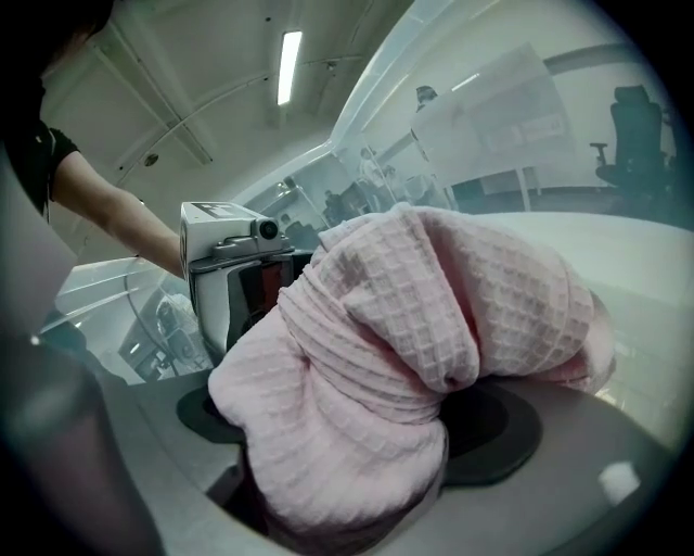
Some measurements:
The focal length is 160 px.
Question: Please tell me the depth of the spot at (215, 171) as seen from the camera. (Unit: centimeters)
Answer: 224.9

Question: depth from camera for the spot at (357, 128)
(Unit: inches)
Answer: 8.6

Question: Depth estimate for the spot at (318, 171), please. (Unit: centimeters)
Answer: 30.3

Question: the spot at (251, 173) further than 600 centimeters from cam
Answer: No

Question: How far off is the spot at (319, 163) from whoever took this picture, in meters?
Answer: 0.295

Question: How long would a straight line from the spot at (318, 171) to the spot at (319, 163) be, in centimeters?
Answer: 1.6

